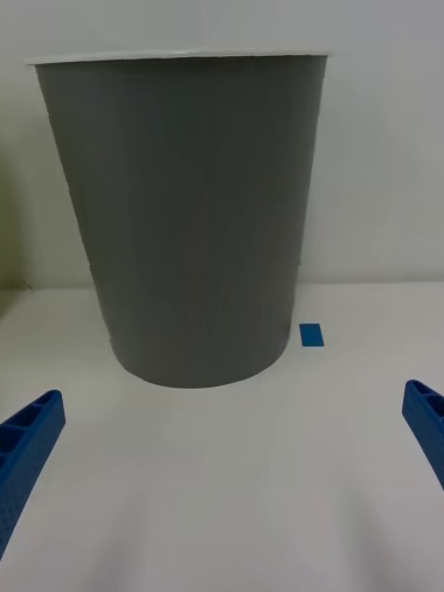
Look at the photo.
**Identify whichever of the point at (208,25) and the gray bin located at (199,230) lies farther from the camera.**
The point at (208,25)

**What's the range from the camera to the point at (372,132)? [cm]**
43 cm

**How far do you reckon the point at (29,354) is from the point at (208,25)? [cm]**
33 cm

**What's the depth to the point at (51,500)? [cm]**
27 cm

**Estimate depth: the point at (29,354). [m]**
0.40 m

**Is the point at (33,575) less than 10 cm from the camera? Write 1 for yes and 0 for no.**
0

